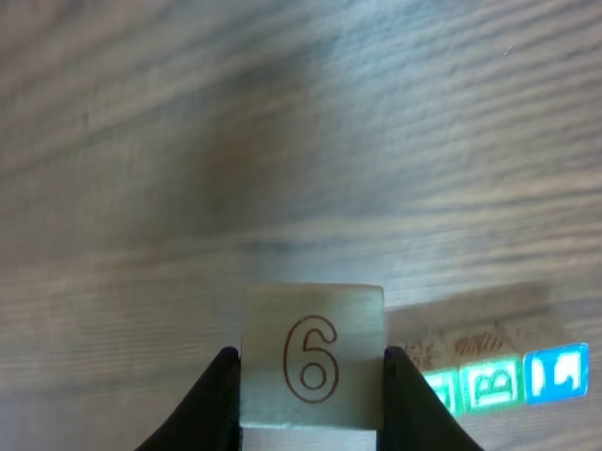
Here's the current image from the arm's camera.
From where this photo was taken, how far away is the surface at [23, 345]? 22.6 centimetres
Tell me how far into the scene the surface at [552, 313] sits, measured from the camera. 21.8 centimetres
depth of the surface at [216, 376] 7.7 centimetres
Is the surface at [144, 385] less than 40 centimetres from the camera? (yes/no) Yes
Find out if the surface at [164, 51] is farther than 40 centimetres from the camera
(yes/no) No
